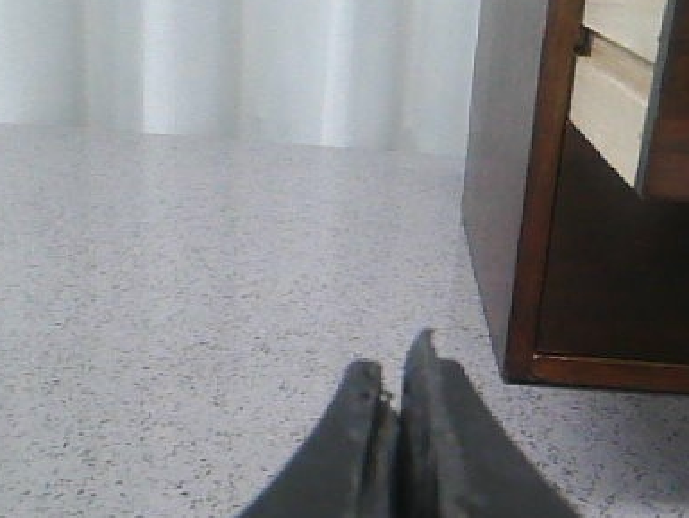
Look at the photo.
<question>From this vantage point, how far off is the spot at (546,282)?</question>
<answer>It's roughly 14.0 in from the lens.</answer>
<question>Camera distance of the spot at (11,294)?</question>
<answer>17.4 in, roughly.</answer>
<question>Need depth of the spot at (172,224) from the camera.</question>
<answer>Depth: 22.0 in.</answer>
